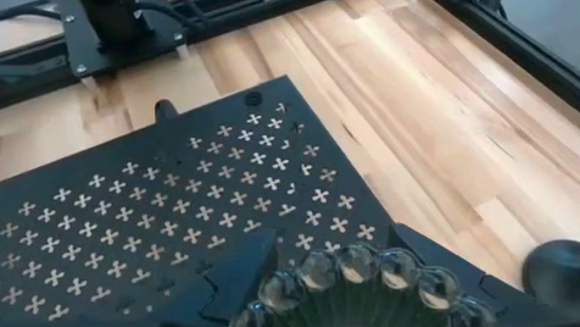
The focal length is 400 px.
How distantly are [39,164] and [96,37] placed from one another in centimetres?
15.4

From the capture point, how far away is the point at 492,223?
1.000 feet

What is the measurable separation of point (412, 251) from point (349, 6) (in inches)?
18.34

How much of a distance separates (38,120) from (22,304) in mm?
319

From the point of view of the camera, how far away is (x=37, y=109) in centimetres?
42.5

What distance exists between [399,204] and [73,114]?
1.114ft

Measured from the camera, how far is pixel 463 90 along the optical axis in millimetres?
395

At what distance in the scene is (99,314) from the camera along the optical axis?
0.151m

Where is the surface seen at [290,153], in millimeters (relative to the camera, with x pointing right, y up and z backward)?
(0, 5, -188)

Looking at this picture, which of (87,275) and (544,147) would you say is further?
(544,147)

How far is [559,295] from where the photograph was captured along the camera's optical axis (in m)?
0.259

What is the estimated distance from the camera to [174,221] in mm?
172

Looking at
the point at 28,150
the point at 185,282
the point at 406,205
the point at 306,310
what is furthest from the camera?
the point at 28,150

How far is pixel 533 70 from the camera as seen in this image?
0.398 meters

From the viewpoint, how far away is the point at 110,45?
44.1 centimetres

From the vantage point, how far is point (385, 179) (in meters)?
0.338

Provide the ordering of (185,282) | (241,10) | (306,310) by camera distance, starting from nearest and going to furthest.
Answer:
1. (306,310)
2. (185,282)
3. (241,10)

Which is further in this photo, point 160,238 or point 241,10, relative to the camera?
point 241,10

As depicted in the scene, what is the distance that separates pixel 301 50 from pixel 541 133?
0.845 feet

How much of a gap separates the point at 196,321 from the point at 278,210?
114mm

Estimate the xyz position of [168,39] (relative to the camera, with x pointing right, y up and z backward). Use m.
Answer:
(-0.134, 0.137, -0.445)

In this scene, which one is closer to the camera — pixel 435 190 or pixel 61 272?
pixel 61 272

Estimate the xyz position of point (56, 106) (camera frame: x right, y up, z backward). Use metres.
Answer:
(-0.248, 0.060, -0.425)
